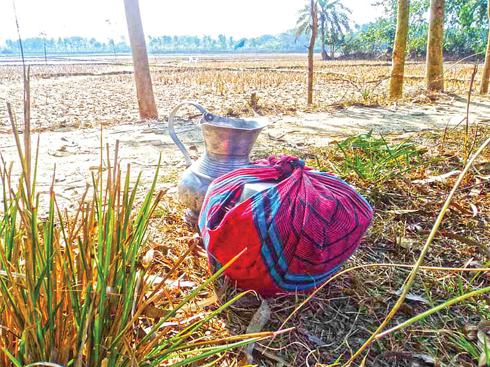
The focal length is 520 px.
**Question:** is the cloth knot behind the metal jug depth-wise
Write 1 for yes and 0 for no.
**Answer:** 0

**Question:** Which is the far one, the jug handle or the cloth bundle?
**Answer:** jug handle

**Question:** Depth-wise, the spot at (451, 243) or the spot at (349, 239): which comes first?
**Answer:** spot at (349, 239)

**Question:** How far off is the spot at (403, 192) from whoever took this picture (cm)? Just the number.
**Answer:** 114.8

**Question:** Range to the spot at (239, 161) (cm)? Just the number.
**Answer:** 101.9

